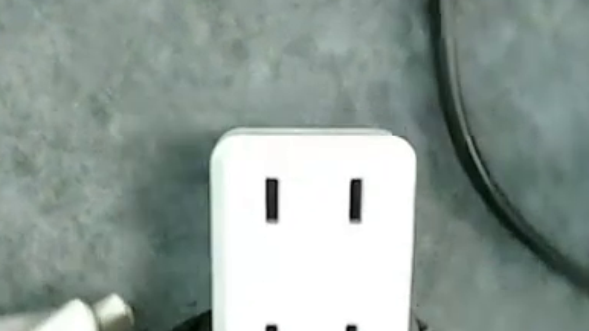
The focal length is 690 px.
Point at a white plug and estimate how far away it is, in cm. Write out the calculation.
Pixel: (312, 203)
Endpoints: (214, 301), (409, 301)
Size in the image = 409 - 214 = 195 px
Actual size ~ 3.0 cm
Depth = focal length * actual size / size in the image = 690 * 3.0 / 195 = 10.6 cm
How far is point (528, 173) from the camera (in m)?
0.12
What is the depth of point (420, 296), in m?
0.12
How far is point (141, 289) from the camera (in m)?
0.13
